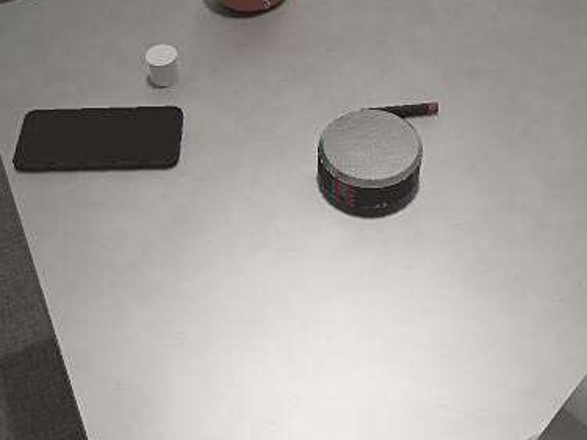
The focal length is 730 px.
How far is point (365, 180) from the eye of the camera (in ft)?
1.899

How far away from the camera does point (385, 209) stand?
0.605 m

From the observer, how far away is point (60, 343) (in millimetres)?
535

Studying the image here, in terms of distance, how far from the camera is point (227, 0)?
0.755 meters

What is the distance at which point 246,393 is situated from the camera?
0.507 metres
